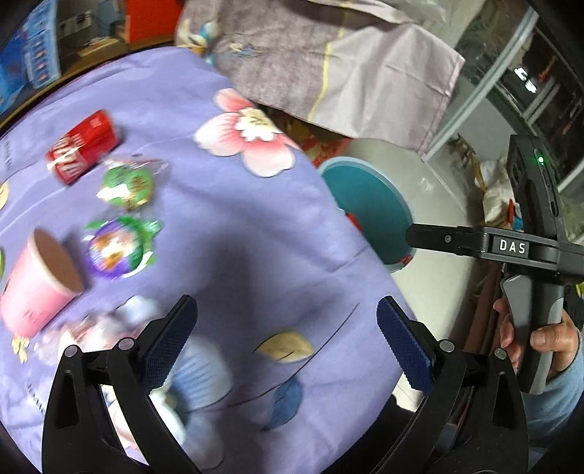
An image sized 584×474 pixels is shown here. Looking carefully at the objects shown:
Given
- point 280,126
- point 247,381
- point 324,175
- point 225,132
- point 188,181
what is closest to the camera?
point 247,381

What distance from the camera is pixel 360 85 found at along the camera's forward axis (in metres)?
0.505

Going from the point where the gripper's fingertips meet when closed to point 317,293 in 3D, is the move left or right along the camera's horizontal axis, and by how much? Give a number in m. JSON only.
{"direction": "right", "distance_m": 0.030}

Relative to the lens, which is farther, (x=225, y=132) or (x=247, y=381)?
(x=225, y=132)

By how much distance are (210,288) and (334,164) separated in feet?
1.063

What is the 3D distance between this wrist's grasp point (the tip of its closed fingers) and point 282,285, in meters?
0.068

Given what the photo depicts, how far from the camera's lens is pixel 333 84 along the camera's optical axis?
0.494 m

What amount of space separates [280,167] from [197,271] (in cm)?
15.0

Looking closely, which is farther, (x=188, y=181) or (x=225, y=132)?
(x=225, y=132)

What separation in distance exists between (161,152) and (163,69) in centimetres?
20.7

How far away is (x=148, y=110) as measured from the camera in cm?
23.8

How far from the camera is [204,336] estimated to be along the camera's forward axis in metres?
0.160

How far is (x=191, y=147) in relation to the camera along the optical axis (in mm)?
237

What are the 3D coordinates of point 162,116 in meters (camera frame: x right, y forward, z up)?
(-0.167, 0.240, 0.165)

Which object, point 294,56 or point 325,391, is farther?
point 294,56

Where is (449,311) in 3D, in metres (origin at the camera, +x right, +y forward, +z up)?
(0.826, 0.859, -0.374)

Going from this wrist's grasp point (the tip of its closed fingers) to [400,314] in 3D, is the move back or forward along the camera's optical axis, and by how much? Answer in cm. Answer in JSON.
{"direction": "back", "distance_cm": 4.3}

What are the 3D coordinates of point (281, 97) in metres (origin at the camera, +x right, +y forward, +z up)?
(-0.008, 0.456, 0.330)

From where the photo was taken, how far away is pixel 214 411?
0.134 m

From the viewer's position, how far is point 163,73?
0.263 metres

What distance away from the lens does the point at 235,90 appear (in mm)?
287

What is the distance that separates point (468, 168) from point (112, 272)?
9.933 ft

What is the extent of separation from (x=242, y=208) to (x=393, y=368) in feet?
0.769

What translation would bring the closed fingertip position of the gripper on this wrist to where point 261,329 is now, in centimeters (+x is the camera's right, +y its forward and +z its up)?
(-2.0, 4.6, -4.3)

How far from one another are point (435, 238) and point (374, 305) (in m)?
0.104

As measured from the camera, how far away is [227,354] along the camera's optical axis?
159 millimetres

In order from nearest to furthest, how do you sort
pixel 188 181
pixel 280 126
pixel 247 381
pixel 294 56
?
pixel 247 381, pixel 188 181, pixel 294 56, pixel 280 126
